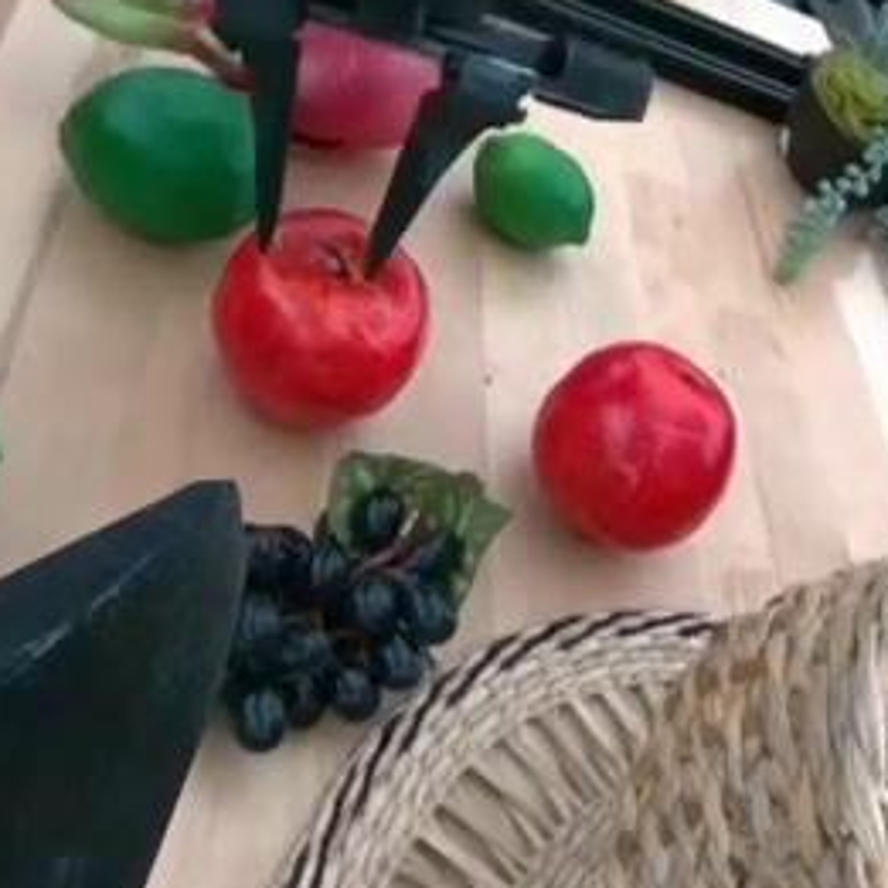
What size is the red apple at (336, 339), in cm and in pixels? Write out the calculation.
True size ~ 7.5 cm
Edge pixels: (241, 244), (393, 396)
Apparent size = sqrt((393 - 241)**2 + (396 - 244)**2) = 215 px
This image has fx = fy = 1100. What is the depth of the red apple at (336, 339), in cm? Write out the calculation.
Depth = focal length * true size / apparent size = 1100 * 7.5 / 215 = 38.4 cm
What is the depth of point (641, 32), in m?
0.720
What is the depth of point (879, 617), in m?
0.226
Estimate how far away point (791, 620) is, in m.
0.281
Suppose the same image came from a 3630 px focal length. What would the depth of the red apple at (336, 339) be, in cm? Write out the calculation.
Depth = focal length * true size / apparent size = 3630 * 7.5 / 215 = 126.6 cm
